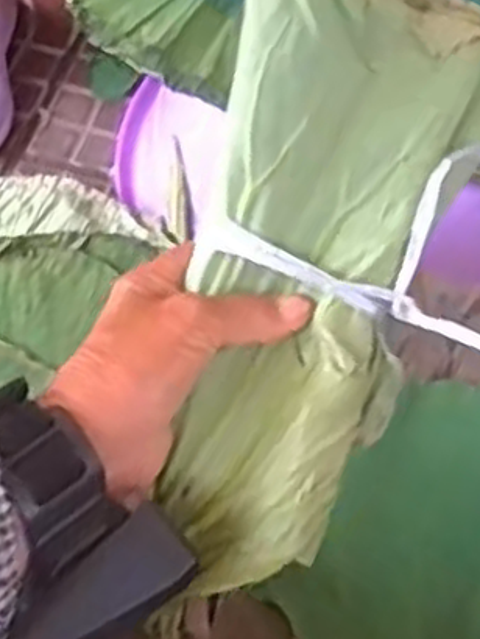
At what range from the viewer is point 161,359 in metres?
0.415

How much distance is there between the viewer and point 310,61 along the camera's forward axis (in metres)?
0.450

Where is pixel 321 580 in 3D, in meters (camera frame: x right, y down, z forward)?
(0.045, 0.141, 0.572)

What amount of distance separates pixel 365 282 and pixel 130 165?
638 mm

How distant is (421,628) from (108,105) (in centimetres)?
71.1

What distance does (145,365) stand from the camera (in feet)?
1.351

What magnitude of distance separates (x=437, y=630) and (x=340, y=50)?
12.37 inches

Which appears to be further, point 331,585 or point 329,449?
point 331,585

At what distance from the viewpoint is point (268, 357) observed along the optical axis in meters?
0.458

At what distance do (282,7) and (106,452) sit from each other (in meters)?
0.213

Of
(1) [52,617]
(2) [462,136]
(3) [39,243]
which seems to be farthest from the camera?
(3) [39,243]

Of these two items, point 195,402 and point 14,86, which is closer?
point 195,402

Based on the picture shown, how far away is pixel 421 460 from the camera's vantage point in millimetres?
607

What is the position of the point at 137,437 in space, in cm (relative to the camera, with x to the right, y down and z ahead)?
(-4.1, 4.6, 41.3)

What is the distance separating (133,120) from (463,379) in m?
0.565

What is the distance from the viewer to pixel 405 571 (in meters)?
0.577

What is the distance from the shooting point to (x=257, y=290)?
0.465 m

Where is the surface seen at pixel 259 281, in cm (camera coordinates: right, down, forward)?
(0.9, -1.8, 46.4)

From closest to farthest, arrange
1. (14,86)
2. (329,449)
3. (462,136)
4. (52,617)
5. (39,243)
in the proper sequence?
(52,617) < (329,449) < (462,136) < (39,243) < (14,86)

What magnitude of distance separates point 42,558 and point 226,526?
0.081 m

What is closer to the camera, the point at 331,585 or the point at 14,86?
the point at 331,585

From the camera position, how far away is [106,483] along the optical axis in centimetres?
41.1

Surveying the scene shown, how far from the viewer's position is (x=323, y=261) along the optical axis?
0.464 m
